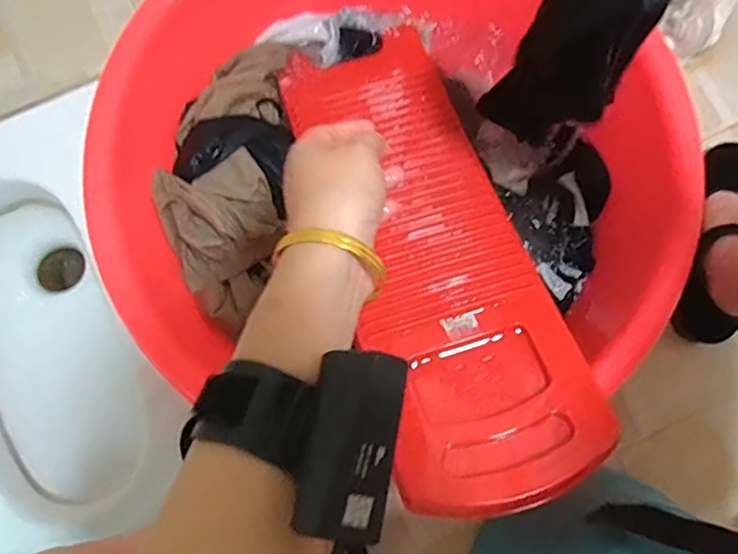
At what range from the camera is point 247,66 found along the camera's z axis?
2.379 feet

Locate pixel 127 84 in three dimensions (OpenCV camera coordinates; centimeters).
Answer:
(-24.8, -19.7, 62.0)

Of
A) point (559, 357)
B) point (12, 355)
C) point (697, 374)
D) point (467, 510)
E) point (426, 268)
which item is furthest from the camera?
point (12, 355)

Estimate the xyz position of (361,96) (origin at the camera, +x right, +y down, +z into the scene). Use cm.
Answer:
(-0.9, -21.7, 72.8)

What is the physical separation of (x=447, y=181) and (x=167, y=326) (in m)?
0.322

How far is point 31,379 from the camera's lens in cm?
86.7

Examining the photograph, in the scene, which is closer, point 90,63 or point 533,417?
point 533,417

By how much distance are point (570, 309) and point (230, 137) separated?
430mm

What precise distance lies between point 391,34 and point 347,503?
670 mm

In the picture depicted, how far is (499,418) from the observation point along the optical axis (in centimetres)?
51.8

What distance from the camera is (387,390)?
226mm

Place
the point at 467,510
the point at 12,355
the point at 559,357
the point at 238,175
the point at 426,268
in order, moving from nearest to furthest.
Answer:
the point at 467,510 < the point at 559,357 < the point at 426,268 < the point at 238,175 < the point at 12,355

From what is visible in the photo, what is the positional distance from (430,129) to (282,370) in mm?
497

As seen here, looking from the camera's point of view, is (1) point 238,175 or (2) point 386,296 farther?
(1) point 238,175

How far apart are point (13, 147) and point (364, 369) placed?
756 mm

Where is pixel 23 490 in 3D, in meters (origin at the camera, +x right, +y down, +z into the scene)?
(-0.423, 0.262, 0.741)

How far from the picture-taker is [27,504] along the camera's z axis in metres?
0.730

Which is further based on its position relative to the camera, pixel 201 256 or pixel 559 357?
pixel 201 256

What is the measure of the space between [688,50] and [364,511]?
77.8cm

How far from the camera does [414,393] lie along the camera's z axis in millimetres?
526

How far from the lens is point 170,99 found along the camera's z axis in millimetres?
672

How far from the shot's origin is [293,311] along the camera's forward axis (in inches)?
10.28

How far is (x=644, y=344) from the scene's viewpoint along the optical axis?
0.586m
